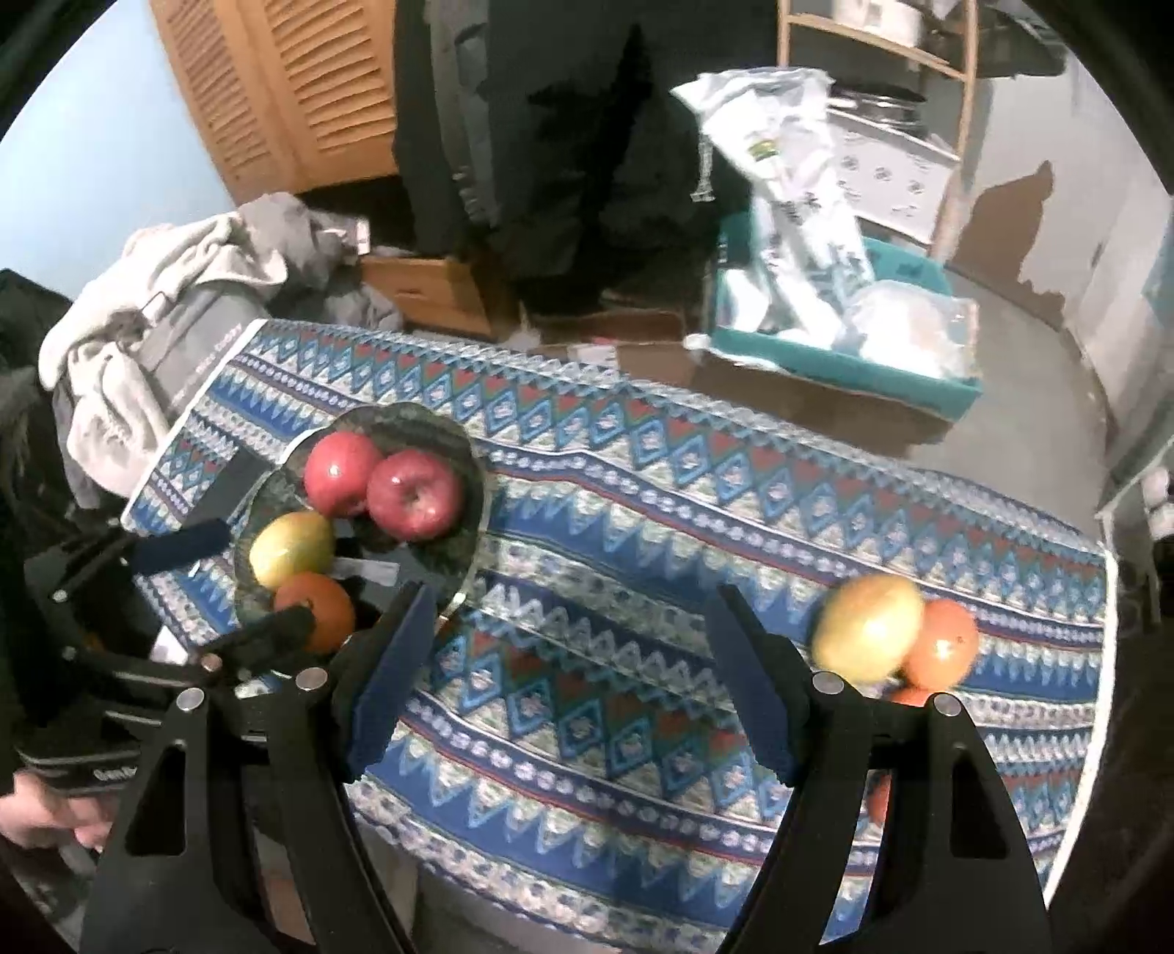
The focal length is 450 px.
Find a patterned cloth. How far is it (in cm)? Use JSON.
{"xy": [569, 763], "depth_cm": 23.7}
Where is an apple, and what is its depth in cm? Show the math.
Pixel: (413, 492)
Opposite edges: (414, 448), (414, 541)
Size in the image = 541 − 448 = 93 px
Physical size ≈ 6.7 cm
Depth = focal length × physical size ÷ size in the image = 450 × 6.7 ÷ 93 = 32.4 cm
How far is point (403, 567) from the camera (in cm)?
33.9
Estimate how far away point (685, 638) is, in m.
0.28
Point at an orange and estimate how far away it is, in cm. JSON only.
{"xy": [315, 591], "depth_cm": 28.2}
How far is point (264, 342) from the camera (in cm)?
50.6
